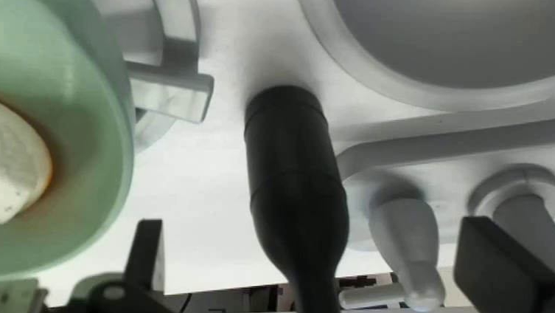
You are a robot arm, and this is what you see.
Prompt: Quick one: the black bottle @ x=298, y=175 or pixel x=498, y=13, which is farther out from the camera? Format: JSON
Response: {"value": "pixel x=498, y=13"}

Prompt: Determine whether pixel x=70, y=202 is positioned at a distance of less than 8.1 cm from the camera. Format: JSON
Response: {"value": false}

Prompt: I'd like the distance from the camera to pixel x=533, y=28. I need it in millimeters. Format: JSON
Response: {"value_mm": 218}

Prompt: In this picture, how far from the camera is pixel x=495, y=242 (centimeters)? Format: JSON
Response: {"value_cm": 14.2}

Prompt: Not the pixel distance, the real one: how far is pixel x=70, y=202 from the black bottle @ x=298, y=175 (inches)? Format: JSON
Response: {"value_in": 3.2}

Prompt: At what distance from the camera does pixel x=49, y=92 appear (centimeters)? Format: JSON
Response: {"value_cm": 18.3}

